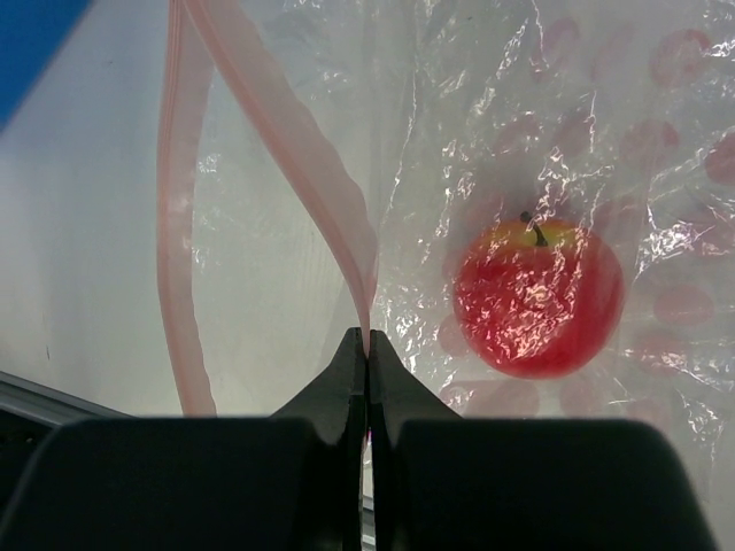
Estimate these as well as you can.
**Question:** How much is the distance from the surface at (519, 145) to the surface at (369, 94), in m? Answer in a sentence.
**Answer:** The actual distance between the surface at (519, 145) and the surface at (369, 94) is close to 0.088 m.

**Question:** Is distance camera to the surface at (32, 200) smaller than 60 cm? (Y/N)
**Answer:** Y.

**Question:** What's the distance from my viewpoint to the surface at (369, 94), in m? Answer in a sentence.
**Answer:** The camera sees the surface at (369, 94) at a depth of 0.252 m.

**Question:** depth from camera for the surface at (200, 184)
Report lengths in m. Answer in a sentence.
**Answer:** The distance between the lens and the surface at (200, 184) is 0.299 m.

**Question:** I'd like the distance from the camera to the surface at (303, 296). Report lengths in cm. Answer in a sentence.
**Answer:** The camera sees the surface at (303, 296) at a depth of 31.2 cm.

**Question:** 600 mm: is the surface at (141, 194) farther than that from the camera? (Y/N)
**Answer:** N.

